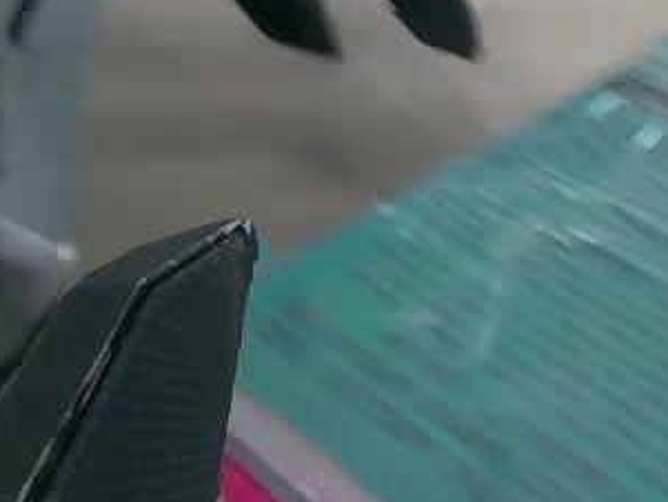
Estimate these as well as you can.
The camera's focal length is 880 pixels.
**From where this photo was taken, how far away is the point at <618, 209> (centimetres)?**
25.1 centimetres.

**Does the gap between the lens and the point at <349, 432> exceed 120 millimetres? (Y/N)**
Y.

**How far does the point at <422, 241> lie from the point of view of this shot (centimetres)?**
23.9 centimetres.

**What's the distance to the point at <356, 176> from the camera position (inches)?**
12.2 inches.

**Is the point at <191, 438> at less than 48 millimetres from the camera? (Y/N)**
N.

